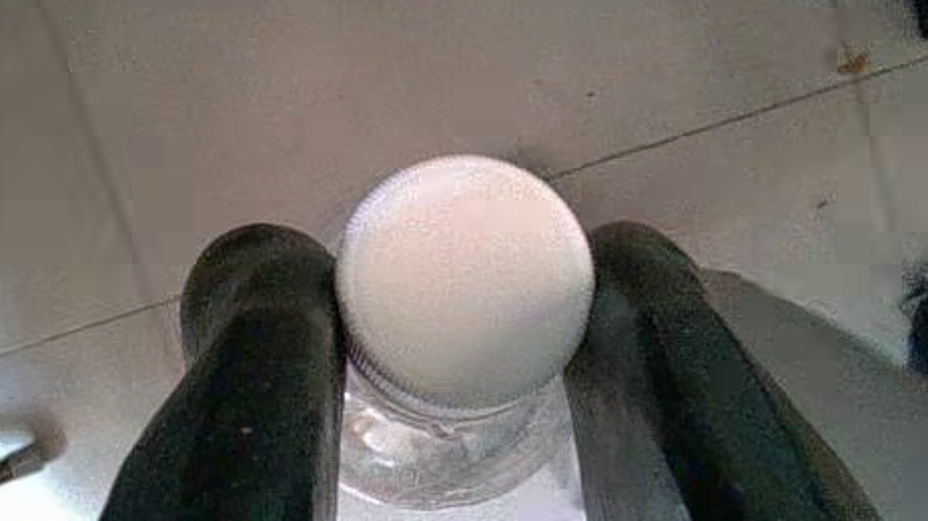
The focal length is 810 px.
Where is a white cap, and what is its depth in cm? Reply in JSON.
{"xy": [466, 267], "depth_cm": 8.6}
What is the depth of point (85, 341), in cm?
67.9
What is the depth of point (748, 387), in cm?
6.7
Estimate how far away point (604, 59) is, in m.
0.60
